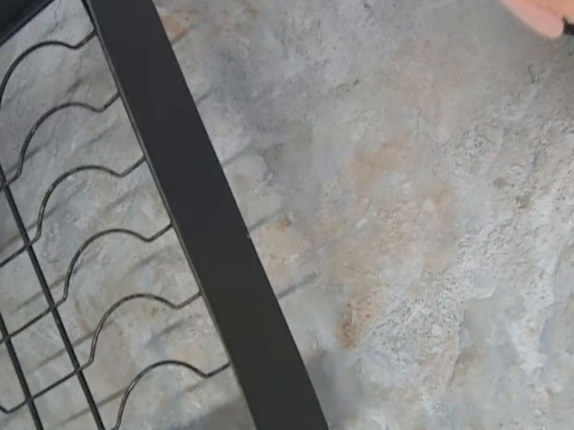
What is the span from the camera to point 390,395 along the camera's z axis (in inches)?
10.01

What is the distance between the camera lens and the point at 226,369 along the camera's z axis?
0.982ft

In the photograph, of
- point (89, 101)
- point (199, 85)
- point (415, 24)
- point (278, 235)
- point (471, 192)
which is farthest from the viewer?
point (89, 101)

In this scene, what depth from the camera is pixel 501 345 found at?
0.23 meters

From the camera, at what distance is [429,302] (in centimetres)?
24.8

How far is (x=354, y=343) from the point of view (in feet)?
0.87

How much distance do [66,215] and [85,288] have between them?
0.04 meters

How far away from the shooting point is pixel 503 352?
0.752ft

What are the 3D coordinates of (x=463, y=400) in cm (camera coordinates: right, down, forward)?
(8.2, 8.1, 23.6)

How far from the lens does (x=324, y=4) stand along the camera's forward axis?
0.948ft

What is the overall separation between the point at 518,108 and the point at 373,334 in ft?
0.40

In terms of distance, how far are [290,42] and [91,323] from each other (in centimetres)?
18.5

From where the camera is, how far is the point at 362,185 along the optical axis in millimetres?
270

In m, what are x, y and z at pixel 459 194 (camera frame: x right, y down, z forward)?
(0.081, -0.009, 0.245)

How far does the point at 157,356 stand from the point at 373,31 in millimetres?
198

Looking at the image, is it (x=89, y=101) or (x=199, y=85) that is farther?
(x=89, y=101)

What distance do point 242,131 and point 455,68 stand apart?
0.12 metres

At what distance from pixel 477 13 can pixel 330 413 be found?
0.634ft

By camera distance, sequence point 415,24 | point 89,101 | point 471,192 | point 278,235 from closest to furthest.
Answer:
1. point 471,192
2. point 415,24
3. point 278,235
4. point 89,101

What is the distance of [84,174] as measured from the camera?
1.157ft

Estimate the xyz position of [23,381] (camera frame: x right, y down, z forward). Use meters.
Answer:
(-0.150, 0.095, 0.362)

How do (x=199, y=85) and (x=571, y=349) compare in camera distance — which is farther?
(x=199, y=85)

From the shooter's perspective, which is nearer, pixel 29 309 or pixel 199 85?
pixel 199 85
